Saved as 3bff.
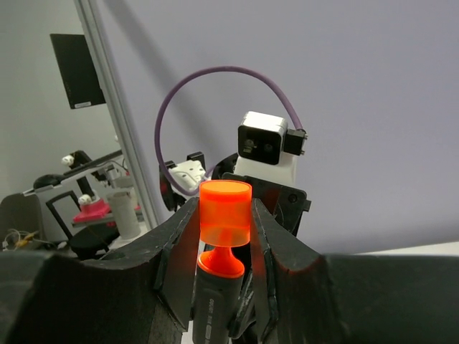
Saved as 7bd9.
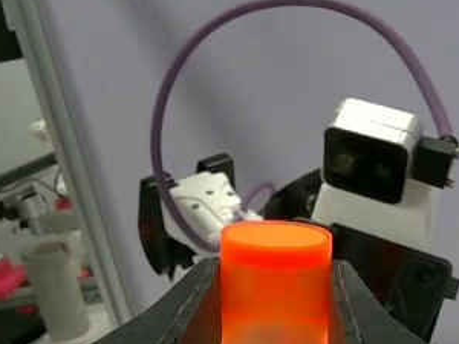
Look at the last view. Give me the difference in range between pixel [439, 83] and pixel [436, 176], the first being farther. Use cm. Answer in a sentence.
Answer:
Pixel [439, 83] is 45.9 cm farther back.
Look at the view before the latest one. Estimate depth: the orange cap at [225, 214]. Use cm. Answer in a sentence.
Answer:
It's 13.1 cm away.
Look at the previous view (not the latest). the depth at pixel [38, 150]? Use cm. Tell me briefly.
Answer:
233.1 cm.
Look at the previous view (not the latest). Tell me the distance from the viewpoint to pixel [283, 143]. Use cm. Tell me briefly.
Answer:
25.8 cm from the camera.
